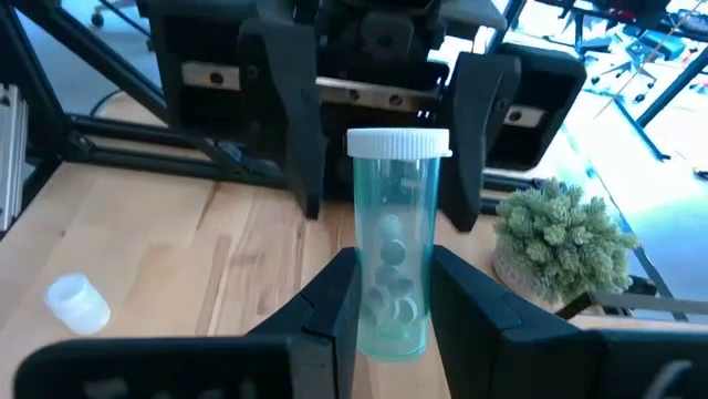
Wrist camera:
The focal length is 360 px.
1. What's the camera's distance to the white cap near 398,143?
It's roughly 89 millimetres from the lens.
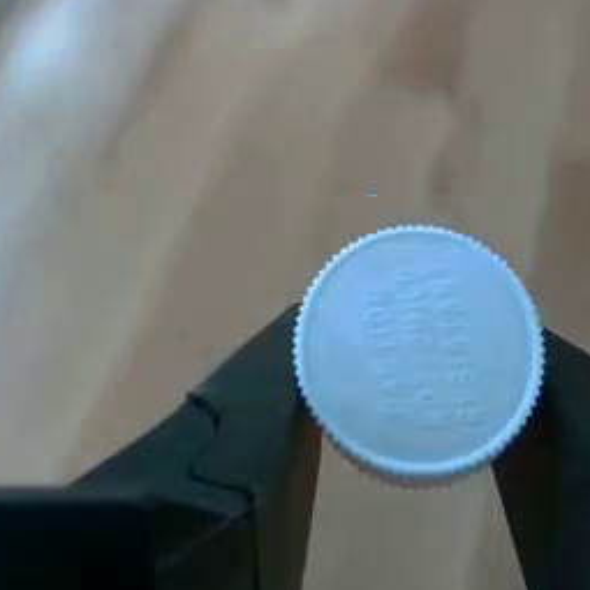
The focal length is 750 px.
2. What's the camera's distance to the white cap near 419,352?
It's roughly 77 millimetres from the lens.
